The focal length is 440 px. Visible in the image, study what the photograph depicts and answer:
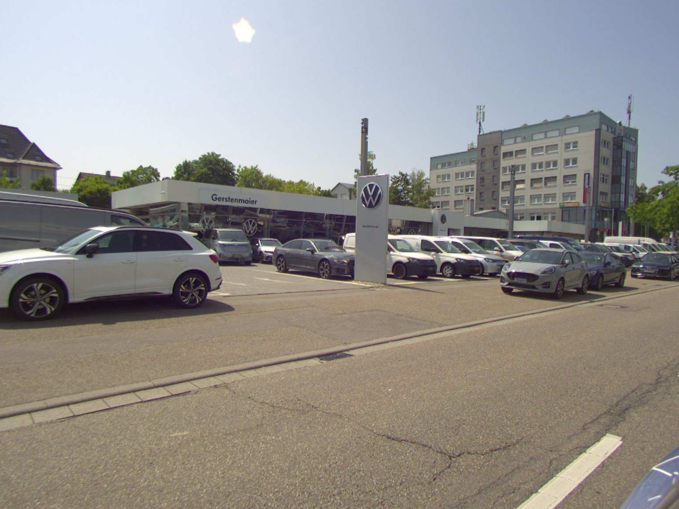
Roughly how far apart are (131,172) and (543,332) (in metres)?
79.4

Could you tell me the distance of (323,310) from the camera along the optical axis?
9.48 m

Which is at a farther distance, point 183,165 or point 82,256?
point 183,165

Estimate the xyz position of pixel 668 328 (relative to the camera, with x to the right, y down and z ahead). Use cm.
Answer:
(654, 142, 918)

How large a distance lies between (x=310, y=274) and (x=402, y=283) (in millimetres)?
4430

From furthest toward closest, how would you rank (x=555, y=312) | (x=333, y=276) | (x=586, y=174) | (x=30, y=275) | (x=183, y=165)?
(x=586, y=174)
(x=183, y=165)
(x=333, y=276)
(x=555, y=312)
(x=30, y=275)

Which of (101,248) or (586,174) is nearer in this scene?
(101,248)

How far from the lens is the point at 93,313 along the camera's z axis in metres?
7.73

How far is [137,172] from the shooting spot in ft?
244

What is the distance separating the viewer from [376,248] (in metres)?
15.6

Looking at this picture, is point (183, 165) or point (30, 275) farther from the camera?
point (183, 165)

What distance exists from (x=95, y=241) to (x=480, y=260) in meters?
18.0

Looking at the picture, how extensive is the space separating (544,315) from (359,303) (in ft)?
14.2

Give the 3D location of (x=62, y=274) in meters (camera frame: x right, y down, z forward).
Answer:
(-4.68, 0.32, 7.16)

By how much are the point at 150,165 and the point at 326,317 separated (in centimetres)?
7560

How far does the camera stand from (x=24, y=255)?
700cm

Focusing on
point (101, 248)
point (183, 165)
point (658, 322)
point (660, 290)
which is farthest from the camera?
point (183, 165)

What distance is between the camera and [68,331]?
21.1 feet

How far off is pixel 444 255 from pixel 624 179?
76.5m

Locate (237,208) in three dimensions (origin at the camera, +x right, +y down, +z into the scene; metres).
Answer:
(-7.47, -3.20, 31.49)

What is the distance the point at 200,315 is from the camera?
815cm

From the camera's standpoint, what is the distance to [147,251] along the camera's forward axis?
323 inches

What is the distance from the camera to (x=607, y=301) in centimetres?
1406
